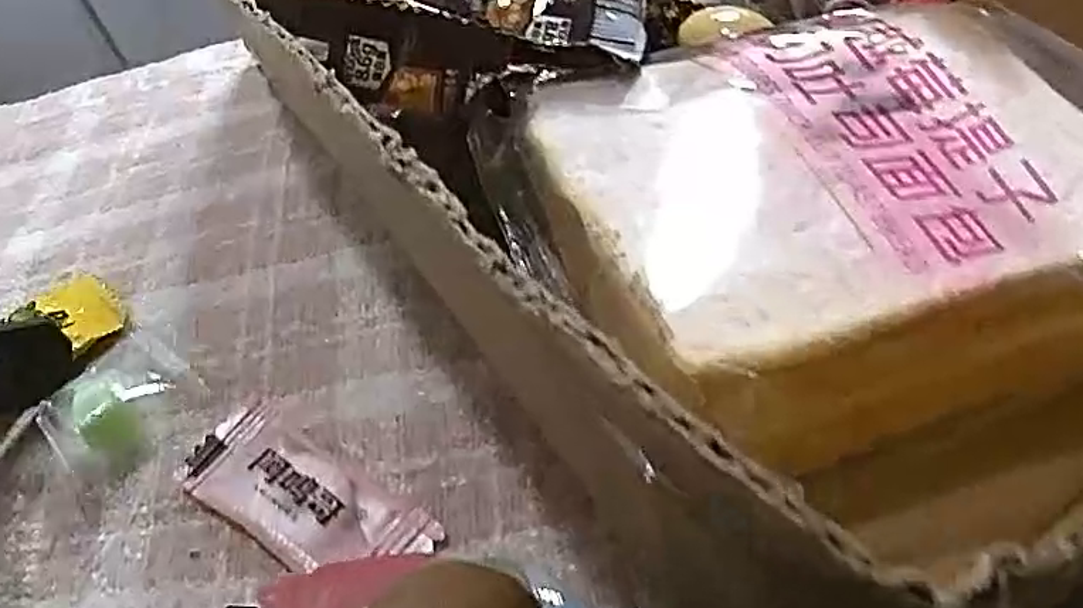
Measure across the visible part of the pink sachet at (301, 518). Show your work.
True size: about 2.0 cm
Endpoints: (275, 555), (342, 462)
Apparent size = sqrt((342 - 275)^2 + (555 - 462)^2) = 115 px
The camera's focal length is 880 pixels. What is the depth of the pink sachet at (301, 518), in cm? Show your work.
Depth = focal length * true size / apparent size = 880 * 2.0 / 115 = 15.3 cm
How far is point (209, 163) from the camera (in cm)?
22.5
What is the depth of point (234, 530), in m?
0.152
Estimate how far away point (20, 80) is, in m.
0.681
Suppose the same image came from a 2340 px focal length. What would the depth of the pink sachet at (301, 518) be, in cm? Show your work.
Depth = focal length * true size / apparent size = 2340 * 2.0 / 115 = 40.7 cm
